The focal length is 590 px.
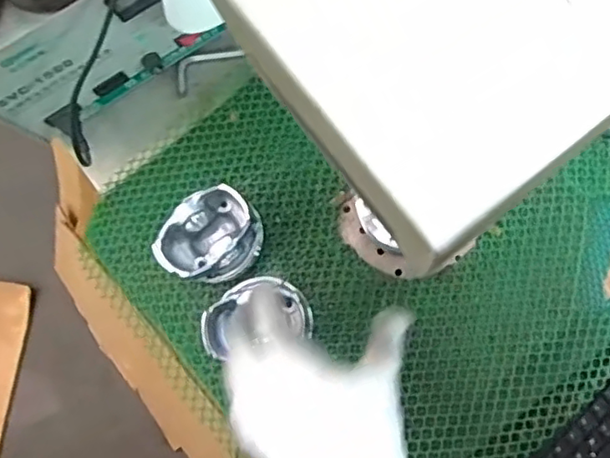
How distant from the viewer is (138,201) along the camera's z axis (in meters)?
0.58

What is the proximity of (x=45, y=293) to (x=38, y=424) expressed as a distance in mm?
275

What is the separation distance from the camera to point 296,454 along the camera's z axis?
1.254 ft

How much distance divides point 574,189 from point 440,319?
169 millimetres

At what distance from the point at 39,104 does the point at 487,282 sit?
0.43 m

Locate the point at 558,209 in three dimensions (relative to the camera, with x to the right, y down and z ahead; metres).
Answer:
(0.228, -0.017, 0.499)

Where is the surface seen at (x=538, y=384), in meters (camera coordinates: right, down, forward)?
(0.202, 0.135, 0.485)

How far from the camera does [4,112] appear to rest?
54.2 cm

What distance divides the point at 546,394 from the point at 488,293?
99 millimetres

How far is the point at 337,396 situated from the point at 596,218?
0.955ft

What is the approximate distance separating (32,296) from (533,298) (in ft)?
3.89

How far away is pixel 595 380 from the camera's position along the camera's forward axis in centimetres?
49.2

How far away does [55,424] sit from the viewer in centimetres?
137.6

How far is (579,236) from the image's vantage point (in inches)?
19.41

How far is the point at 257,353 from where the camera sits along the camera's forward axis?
0.40m

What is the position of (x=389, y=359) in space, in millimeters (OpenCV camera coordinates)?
(58, 87, 389)

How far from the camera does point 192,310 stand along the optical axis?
0.55 meters

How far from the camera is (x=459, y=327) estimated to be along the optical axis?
1.654 ft
